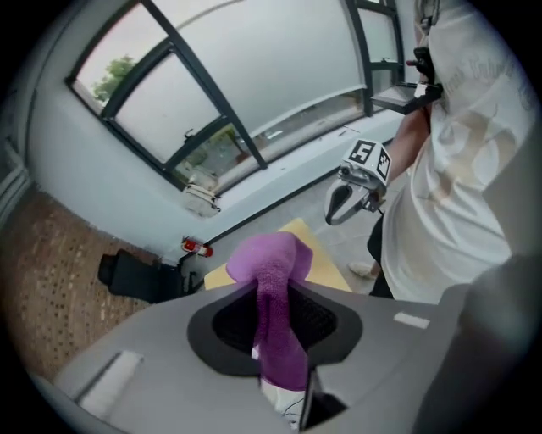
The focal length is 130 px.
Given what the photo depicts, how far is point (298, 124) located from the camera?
4.106 ft

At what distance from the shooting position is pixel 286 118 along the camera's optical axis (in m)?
1.153

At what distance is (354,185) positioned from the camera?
0.243 meters

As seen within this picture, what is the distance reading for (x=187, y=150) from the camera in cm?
102.7

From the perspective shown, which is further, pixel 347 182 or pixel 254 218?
pixel 254 218

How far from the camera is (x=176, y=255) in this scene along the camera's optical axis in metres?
1.717

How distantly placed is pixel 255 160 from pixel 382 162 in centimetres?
141.2

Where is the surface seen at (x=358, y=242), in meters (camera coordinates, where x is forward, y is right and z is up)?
(1.039, 0.818, -0.248)

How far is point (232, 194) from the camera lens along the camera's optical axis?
145.9 centimetres

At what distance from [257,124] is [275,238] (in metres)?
1.363

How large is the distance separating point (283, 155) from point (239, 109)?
69.1 centimetres

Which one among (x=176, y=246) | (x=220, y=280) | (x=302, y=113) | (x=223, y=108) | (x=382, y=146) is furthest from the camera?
(x=176, y=246)

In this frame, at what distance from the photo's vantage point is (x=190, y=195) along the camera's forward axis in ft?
3.765

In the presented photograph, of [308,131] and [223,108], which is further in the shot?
[308,131]

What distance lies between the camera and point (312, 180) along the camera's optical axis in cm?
146.1

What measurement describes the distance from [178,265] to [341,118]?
3.264 m

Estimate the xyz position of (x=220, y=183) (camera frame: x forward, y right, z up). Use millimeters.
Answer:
(1532, -632, 414)

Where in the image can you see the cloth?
(278, 298)
